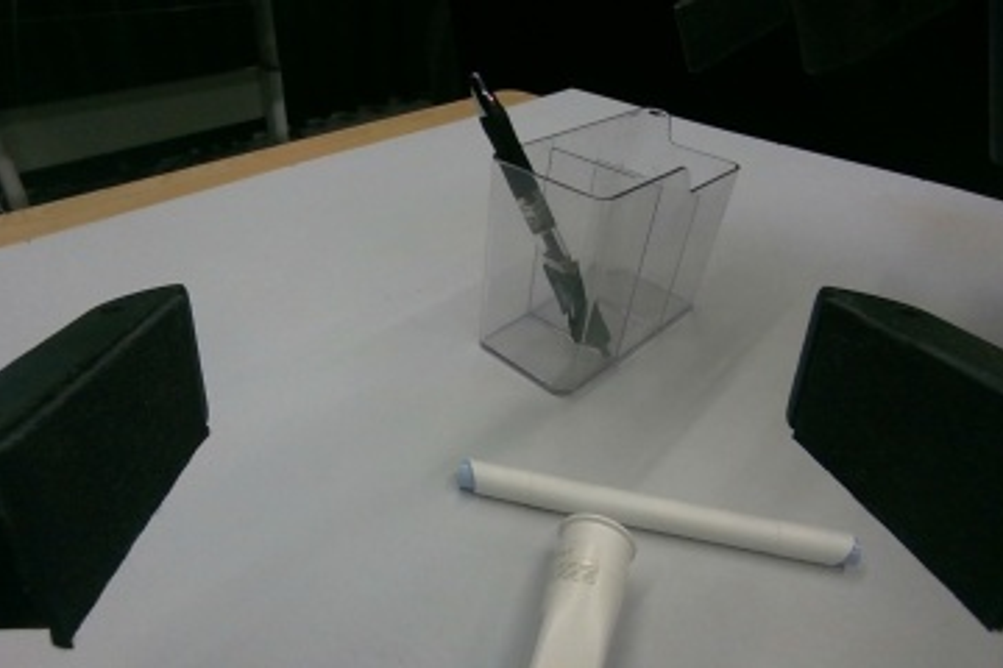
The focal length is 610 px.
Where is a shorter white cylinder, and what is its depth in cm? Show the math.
Position in the image: (594, 549)
Edge pixels: (546, 587), (620, 604)
Size in the image = √((620 - 546)² + (604 - 587)²) = 76 px
Real size ≈ 2.3 cm
Distance = focal length × real size / size in the image = 610 × 2.3 / 76 = 18.5 cm
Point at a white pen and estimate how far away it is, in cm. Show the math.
Position in the image: (795, 541)
Edge pixels: (457, 475), (859, 554)
Size in the image = √((859 - 457)² + (554 - 475)²) = 410 px
Real size ≈ 15.3 cm
Distance = focal length × real size / size in the image = 610 × 15.3 / 410 = 22.8 cm
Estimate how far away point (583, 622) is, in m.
0.178
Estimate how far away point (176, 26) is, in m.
1.755
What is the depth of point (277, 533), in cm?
22.4
